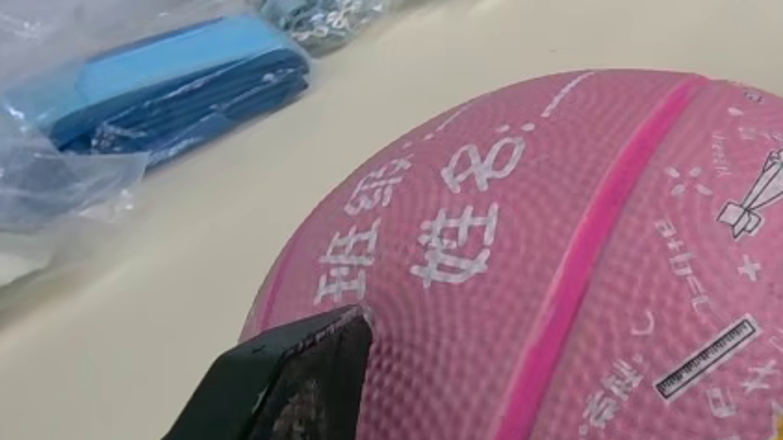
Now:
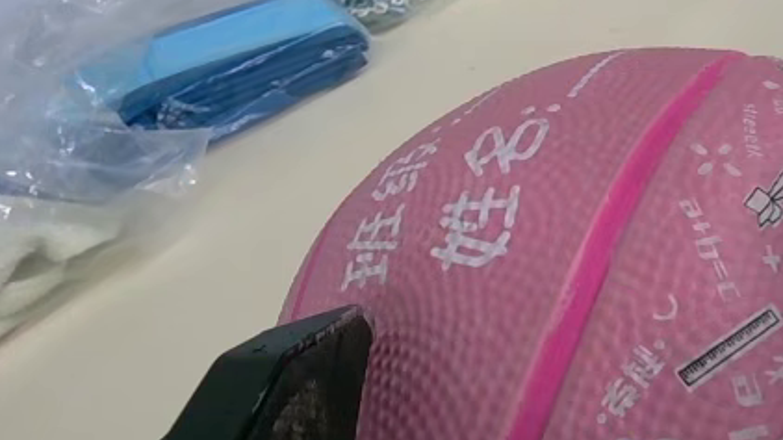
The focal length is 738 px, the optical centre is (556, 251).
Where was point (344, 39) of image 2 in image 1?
[284, 63]
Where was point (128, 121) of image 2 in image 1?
[61, 147]
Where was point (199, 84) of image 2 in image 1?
[135, 109]
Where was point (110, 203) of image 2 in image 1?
[42, 230]
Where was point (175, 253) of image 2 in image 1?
[111, 280]
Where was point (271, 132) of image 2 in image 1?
[211, 157]
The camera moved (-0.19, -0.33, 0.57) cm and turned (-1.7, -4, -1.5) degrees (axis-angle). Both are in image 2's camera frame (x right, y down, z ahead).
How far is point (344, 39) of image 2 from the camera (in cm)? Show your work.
Same point in image 1: (284, 63)
Lens distortion: small
Without the rotation = (284, 63) rotated by (1.7, 4, 1.5) degrees = (344, 38)
Shift in y = 38 − 39 = -1 px, too small to triangulate
Depth ≈ 50.0 cm
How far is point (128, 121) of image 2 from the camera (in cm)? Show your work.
Same point in image 1: (61, 147)
Lens distortion: too large to triangulate
Depth ≈ 43.9 cm
